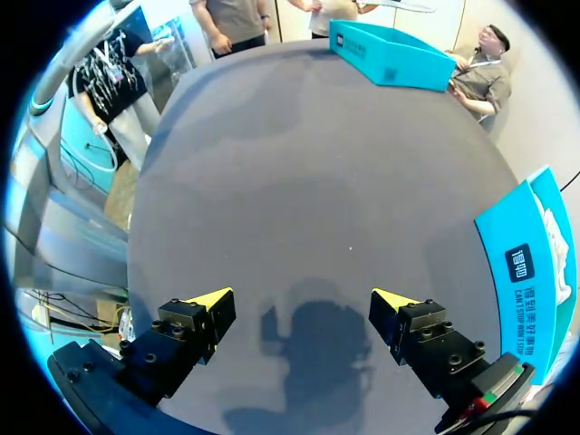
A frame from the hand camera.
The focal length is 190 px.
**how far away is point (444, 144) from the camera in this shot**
30.3 cm

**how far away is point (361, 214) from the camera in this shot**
25.7 cm

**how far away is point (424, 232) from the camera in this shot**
24.0 cm

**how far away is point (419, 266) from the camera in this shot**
22.4 cm

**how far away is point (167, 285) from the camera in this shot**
23.3 cm

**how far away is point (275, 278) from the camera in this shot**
23.2 cm

